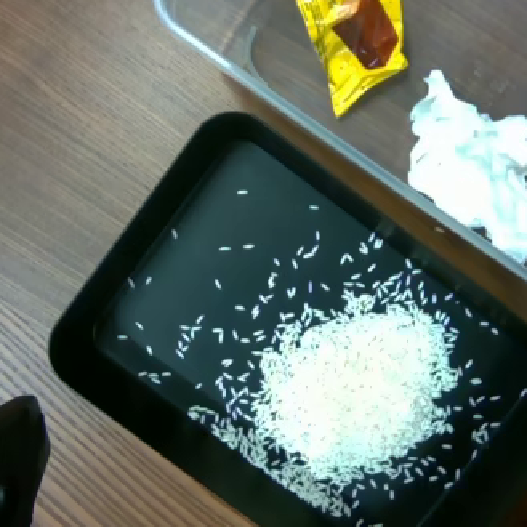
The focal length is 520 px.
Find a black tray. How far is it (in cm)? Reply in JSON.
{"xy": [242, 193], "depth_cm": 33.0}
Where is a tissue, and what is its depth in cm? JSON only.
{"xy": [473, 152], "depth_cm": 29.5}
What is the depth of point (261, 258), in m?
0.331
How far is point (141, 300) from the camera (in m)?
0.335
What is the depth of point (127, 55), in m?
0.331
